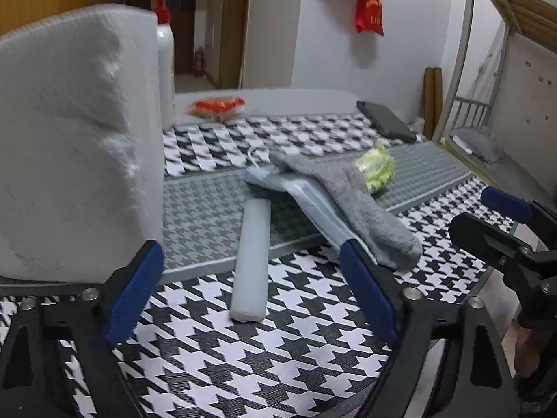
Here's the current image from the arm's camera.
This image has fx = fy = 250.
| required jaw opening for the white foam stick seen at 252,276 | 2.2 centimetres |
